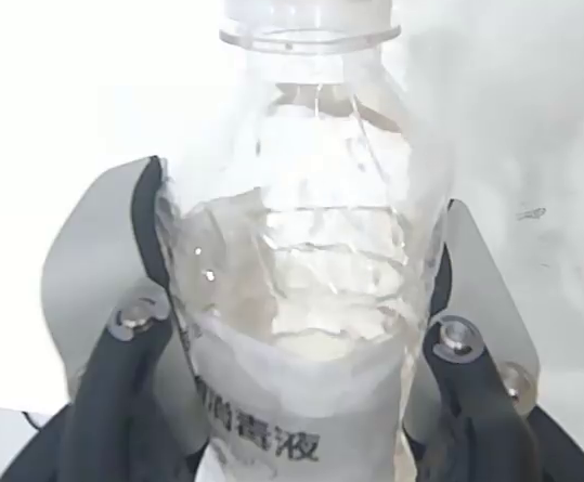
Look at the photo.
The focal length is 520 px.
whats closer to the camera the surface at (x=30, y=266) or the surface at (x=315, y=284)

The surface at (x=315, y=284).

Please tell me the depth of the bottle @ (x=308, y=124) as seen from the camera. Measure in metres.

0.093 meters.

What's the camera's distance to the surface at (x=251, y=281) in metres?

0.094 meters.

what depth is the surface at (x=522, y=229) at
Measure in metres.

0.251 meters.

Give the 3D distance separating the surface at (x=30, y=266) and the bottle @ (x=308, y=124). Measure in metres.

0.277 meters.

